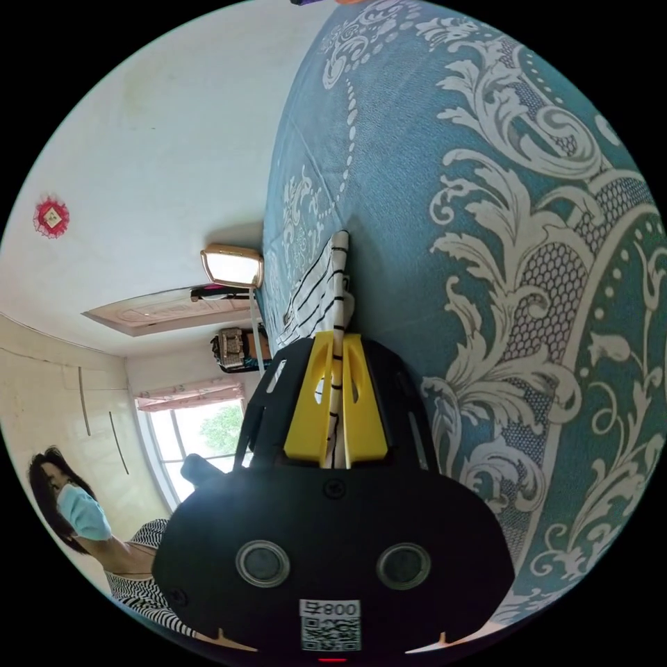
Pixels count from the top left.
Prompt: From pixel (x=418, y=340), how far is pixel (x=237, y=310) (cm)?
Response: 368.5 centimeters

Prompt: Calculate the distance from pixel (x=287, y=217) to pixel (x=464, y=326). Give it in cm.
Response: 67.3 centimeters

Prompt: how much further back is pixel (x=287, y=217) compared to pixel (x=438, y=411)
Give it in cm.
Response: 43.1 centimeters

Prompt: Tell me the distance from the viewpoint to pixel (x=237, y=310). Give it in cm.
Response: 328.7 centimeters

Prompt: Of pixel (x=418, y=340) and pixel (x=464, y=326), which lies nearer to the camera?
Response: Pixel (x=464, y=326)

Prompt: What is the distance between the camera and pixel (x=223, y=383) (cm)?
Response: 428.3 centimeters

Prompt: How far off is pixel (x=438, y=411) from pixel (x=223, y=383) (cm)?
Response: 513.8 centimeters

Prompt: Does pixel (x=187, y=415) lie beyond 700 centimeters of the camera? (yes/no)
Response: No

